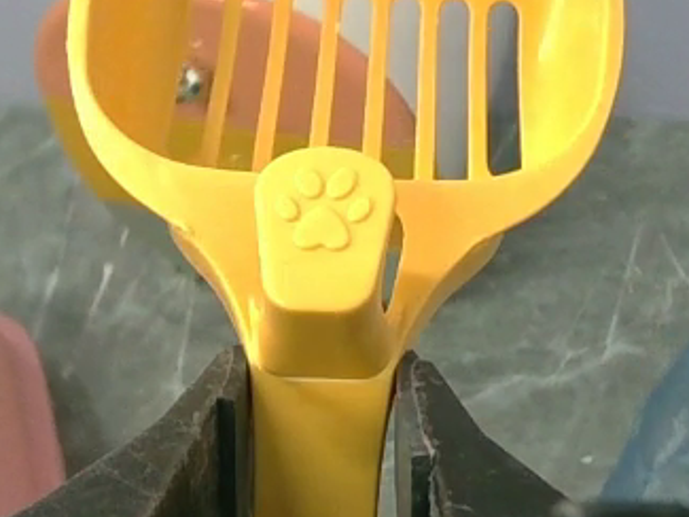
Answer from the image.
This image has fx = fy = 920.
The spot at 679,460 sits 233 mm from the camera.
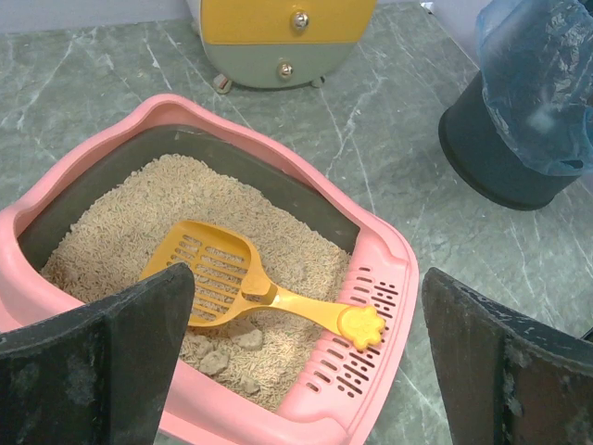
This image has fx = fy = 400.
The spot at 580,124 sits 438 mm from the camera.
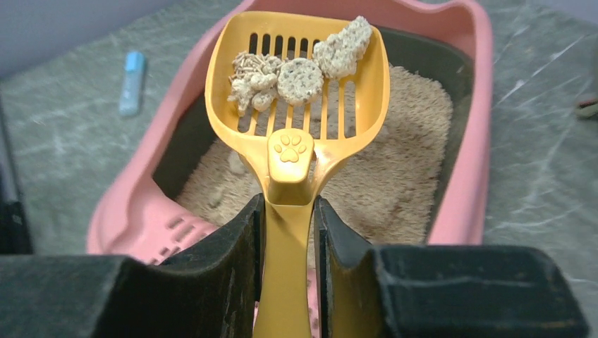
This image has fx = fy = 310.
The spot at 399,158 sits 304 mm from the camera.
